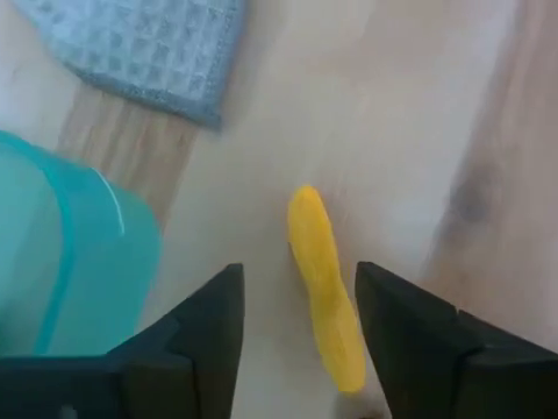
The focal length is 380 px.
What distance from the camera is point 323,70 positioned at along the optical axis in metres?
0.13

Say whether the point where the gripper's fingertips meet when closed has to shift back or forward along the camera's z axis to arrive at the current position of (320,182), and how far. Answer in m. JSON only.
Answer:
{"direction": "forward", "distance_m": 0.018}

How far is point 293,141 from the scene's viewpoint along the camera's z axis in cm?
12.8

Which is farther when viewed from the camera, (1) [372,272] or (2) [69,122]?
(2) [69,122]

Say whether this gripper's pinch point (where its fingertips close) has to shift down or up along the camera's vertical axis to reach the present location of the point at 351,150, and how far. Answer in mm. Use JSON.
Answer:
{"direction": "up", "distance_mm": 39}

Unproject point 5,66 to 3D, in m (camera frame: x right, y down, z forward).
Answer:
(-0.100, -0.052, 0.133)

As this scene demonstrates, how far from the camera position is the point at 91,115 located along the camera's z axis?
13.1cm

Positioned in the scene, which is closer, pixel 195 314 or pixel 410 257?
pixel 195 314

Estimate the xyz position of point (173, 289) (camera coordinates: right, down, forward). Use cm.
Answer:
(-3.6, 2.7, 12.8)

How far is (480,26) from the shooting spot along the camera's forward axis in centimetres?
12.8

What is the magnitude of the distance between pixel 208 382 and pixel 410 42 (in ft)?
0.40

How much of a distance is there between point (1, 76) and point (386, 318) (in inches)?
5.99

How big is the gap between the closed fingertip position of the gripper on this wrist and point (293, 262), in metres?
0.02

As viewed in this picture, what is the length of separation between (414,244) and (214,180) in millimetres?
70

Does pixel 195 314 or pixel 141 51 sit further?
pixel 141 51

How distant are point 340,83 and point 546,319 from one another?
0.10 m

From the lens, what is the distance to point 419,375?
0.07m

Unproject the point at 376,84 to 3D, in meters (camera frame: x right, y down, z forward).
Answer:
(0.032, -0.042, 0.128)

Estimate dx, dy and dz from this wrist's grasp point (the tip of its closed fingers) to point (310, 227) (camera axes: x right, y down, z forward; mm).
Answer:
(4, -13, 13)

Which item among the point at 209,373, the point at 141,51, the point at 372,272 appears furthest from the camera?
the point at 141,51

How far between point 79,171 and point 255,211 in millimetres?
63

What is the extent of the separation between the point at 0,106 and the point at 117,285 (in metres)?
0.08

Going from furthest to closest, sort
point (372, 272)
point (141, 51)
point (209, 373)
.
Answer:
point (141, 51)
point (372, 272)
point (209, 373)

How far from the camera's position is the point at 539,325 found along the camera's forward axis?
12.4cm

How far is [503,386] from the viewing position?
0.171ft

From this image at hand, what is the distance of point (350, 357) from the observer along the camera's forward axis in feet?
0.39

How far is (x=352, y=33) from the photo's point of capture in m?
0.13
